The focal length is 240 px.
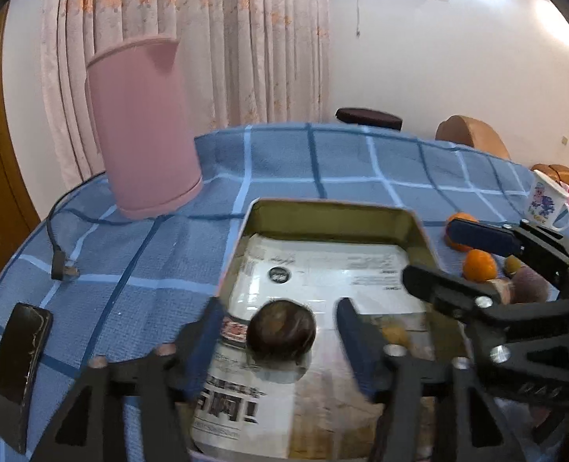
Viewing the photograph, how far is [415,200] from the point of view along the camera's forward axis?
309 mm

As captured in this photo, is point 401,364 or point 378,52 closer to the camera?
point 401,364

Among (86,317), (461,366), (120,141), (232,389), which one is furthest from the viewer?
(120,141)

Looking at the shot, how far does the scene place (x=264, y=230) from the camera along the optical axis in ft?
0.776

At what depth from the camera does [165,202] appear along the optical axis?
27.9 cm

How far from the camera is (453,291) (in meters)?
0.087

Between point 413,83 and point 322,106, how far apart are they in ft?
3.361

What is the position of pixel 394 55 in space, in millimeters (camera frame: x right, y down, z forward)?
(1122, -1787, 1784)

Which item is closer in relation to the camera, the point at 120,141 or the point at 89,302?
the point at 89,302

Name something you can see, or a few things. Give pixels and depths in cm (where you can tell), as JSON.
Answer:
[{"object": "counter", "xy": [283, 158], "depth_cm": 36.9}, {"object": "dark brown round fruit", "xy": [281, 330], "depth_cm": 12.9}, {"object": "black phone", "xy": [15, 374]}, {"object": "pink kettle", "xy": [143, 130], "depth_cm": 22.4}, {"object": "white printed mug", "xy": [548, 205]}, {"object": "cable plug", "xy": [63, 271]}]

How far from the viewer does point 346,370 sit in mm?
134

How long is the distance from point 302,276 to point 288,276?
0.012 meters

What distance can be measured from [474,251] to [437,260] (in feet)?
0.269

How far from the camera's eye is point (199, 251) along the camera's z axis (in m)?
0.222

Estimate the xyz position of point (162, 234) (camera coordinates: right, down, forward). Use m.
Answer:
(-0.136, 0.003, 0.246)

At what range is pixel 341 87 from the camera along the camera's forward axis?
221.8cm

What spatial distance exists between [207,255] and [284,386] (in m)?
0.138

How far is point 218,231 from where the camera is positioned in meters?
0.249
